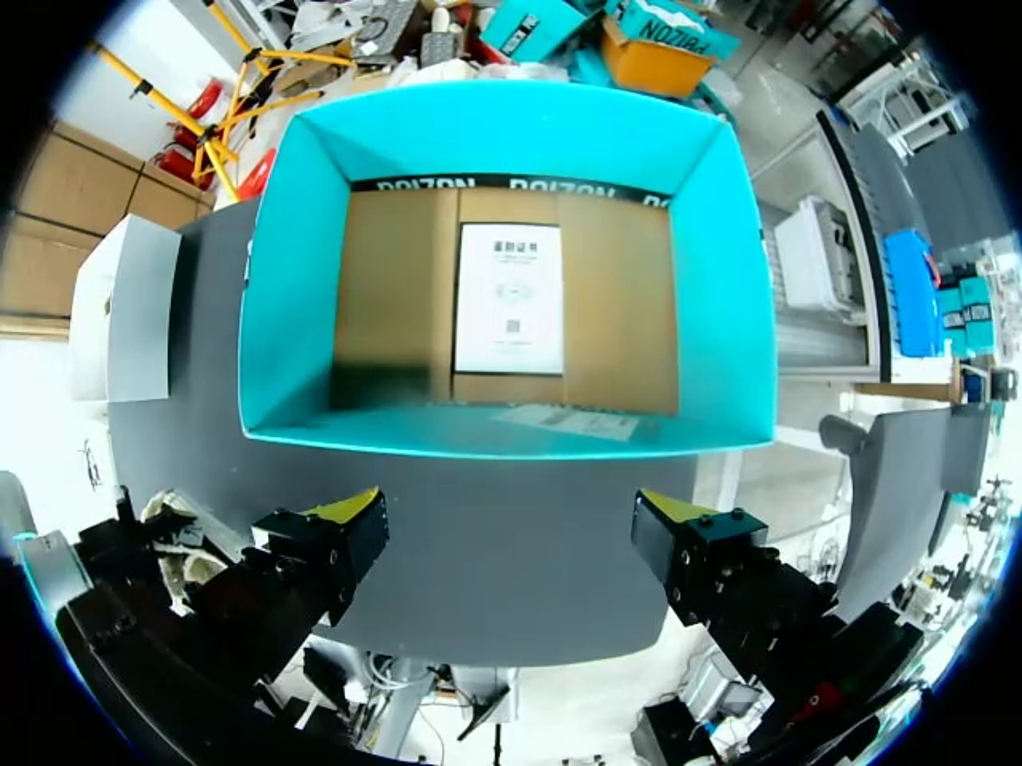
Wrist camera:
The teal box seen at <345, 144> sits 249 millimetres from the camera.
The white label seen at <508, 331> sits 346 millimetres from the camera.
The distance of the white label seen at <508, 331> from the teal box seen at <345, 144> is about 268 millimetres.
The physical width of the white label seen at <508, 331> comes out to 111 millimetres.
